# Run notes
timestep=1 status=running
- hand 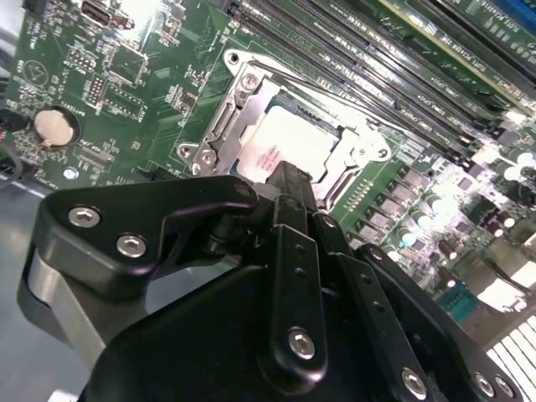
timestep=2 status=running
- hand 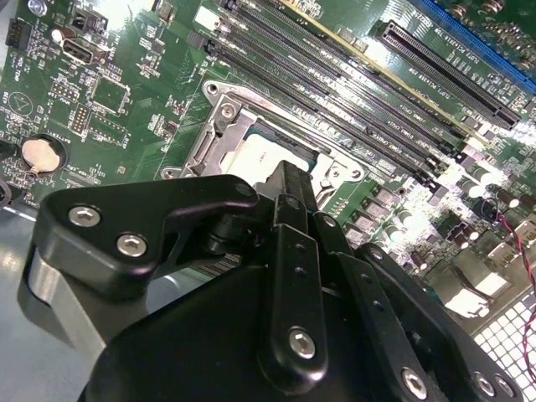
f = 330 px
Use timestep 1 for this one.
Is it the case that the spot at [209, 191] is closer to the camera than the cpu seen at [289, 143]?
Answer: Yes.
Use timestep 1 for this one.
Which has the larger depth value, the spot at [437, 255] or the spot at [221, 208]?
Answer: the spot at [437, 255]
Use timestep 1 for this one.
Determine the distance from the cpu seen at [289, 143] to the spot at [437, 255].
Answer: Approximately 125 millimeters.
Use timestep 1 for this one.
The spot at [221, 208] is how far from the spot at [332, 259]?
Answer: Around 38 millimeters, point to point.
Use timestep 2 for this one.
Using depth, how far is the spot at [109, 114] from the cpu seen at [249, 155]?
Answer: Approximately 79 millimeters.
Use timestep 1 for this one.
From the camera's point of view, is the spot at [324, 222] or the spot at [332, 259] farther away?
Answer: The spot at [324, 222] is the more distant one.
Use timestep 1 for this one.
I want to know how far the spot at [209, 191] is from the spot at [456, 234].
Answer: About 177 millimeters, straight-line.
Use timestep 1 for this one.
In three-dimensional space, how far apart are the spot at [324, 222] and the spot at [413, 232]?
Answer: approx 101 millimeters
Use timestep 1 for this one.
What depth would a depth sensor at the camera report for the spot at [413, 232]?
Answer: Depth: 203 millimeters.
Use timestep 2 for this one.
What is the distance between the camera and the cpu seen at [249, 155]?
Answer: It's roughly 184 millimeters from the lens.
